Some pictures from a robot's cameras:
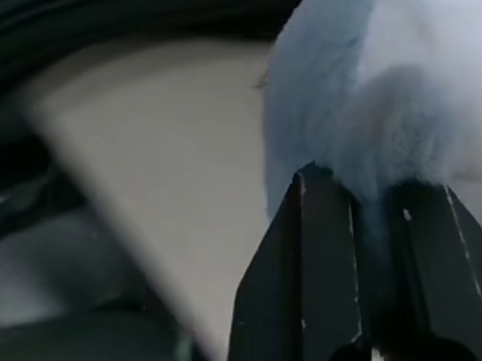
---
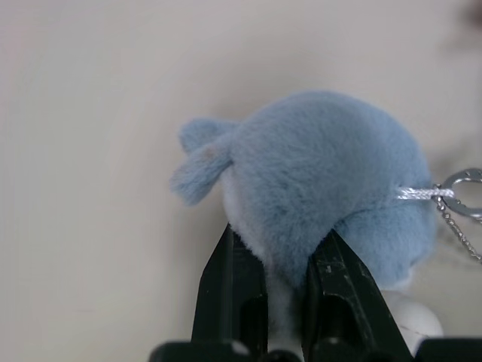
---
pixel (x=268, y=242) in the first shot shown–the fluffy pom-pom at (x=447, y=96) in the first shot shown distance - 0.035 meters
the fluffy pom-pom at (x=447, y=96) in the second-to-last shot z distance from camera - 0.086 meters
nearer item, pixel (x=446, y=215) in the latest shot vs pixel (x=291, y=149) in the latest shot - pixel (x=291, y=149) in the latest shot
